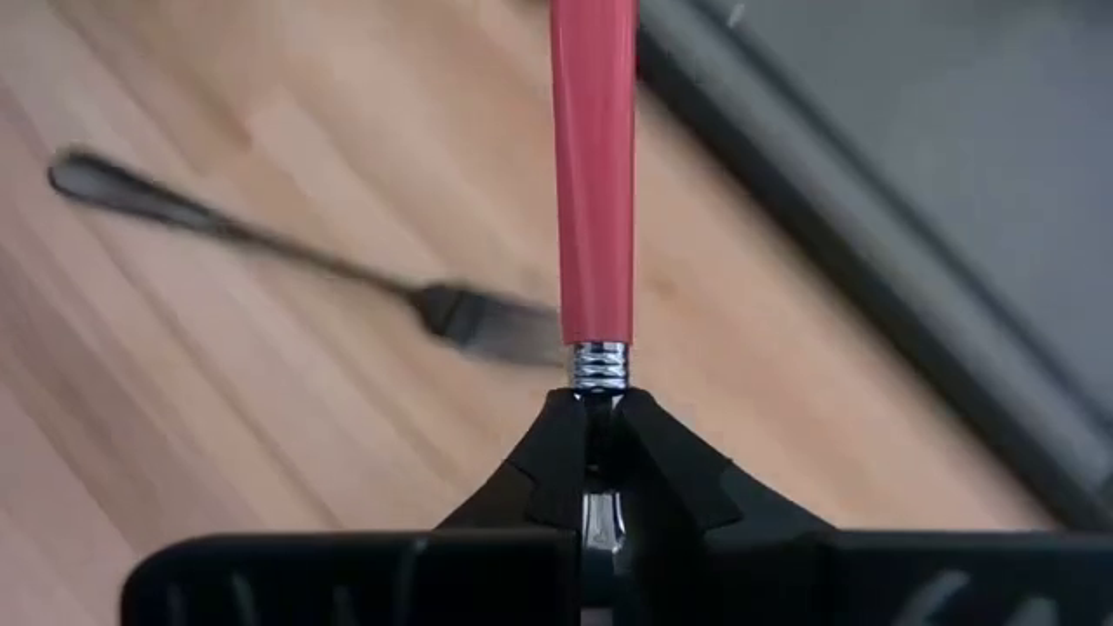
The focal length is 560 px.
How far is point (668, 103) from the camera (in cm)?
27.0
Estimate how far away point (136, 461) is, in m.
0.19
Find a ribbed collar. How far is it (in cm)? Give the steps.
Location: (597, 364)
Endpoints: (571, 366), (628, 366)
Size in pixels = 628 - 571 = 57 px
Actual size ~ 1.0 cm
Distance = focal length * actual size / size in pixels = 560 * 1.0 / 57 = 9.8 cm
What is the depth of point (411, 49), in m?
0.25
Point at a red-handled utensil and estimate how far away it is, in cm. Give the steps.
Location: (593, 174)
Endpoints: (559, 197), (633, 197)
Size in pixels = 633 - 559 = 74 px
Actual size ~ 1.4 cm
Distance = focal length * actual size / size in pixels = 560 * 1.4 / 74 = 10.6 cm
